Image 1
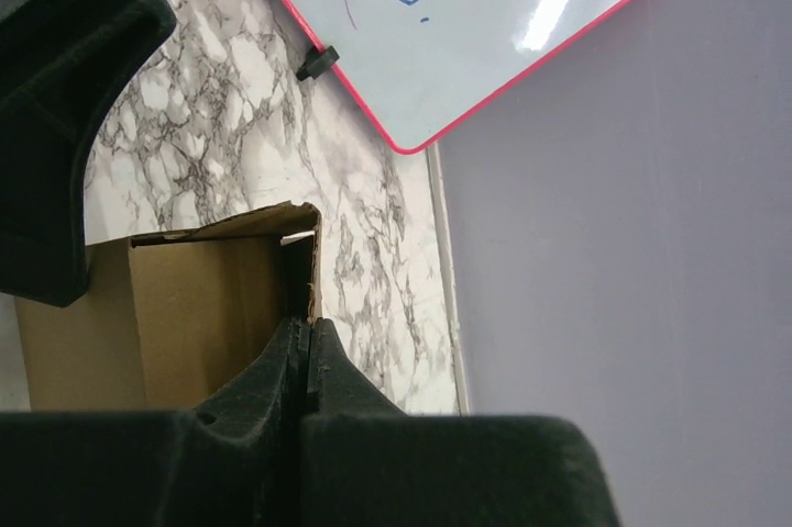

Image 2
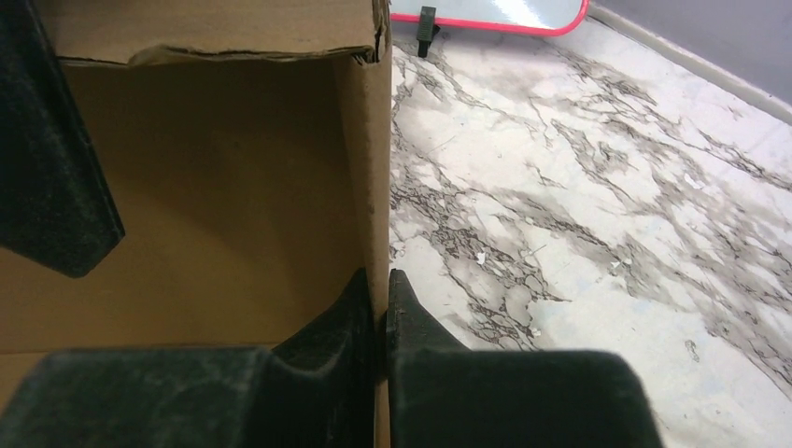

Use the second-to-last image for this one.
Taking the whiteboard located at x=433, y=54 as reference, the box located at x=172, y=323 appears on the left side in the photo.
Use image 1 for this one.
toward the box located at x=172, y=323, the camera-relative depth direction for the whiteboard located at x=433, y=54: closer
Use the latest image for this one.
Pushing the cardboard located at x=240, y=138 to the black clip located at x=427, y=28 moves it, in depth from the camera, farther
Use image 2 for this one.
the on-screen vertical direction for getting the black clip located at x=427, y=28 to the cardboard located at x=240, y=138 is down
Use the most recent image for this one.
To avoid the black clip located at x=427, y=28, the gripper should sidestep left.
